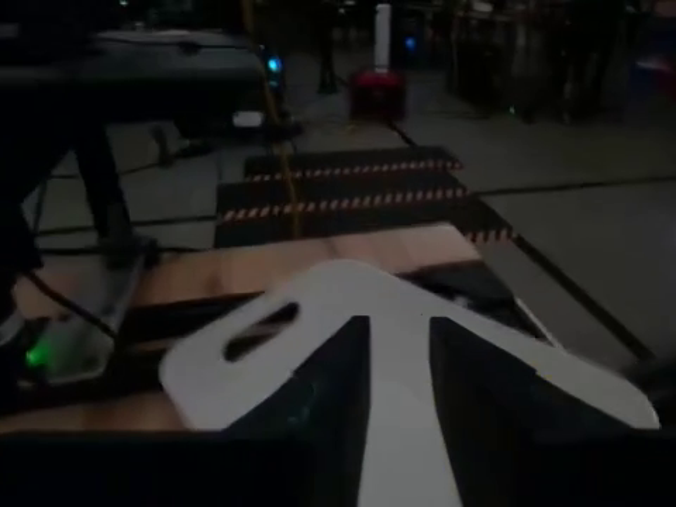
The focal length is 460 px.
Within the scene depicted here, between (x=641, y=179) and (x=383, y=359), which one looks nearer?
(x=383, y=359)

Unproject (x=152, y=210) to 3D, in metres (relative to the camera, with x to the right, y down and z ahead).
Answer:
(-0.943, -0.219, 2.381)

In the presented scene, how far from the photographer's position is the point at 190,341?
224 millimetres

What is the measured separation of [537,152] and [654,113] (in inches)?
65.79

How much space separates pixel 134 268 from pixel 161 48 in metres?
0.444

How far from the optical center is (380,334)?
252 millimetres

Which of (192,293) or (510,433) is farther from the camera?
(192,293)

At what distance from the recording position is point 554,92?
383.4 cm

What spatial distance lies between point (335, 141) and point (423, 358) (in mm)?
3354

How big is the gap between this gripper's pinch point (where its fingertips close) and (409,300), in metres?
0.154

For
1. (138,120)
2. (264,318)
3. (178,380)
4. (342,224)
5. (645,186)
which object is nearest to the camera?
(178,380)

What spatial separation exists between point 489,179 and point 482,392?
287.4 centimetres

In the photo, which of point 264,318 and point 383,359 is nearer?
point 383,359

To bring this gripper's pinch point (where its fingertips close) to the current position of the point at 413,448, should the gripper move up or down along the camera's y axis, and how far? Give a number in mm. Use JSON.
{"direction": "down", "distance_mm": 62}

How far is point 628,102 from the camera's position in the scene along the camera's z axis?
4218mm

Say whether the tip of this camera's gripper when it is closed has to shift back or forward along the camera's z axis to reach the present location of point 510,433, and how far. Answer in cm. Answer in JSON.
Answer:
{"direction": "back", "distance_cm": 4.6}

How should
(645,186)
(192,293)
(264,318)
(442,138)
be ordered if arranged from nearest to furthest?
1. (264,318)
2. (192,293)
3. (645,186)
4. (442,138)

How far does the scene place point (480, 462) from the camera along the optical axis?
0.240ft

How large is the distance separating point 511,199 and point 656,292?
950mm

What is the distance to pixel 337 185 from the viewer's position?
271.7cm

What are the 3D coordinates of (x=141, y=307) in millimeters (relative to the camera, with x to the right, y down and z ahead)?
(-148, 41, 351)

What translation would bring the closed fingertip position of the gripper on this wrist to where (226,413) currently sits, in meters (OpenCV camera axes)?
(-0.067, 0.055, 0.104)

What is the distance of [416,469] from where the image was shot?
18.0cm

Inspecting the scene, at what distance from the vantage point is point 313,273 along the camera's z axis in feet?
0.908

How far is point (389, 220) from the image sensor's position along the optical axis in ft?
7.564

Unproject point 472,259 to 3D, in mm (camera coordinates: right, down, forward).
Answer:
(121, 6, 406)

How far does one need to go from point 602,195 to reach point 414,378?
2.818 metres
